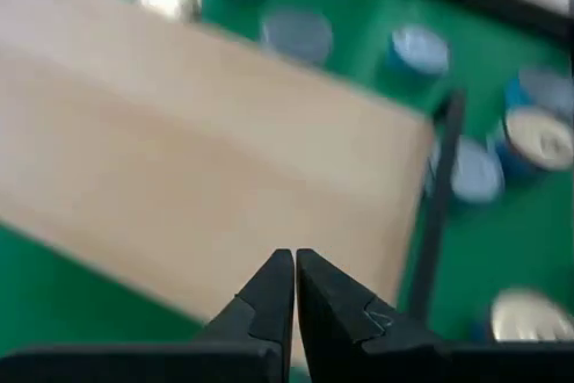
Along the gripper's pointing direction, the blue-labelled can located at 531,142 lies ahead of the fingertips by 32.1cm.
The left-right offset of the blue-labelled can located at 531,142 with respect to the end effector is 29.4cm right.
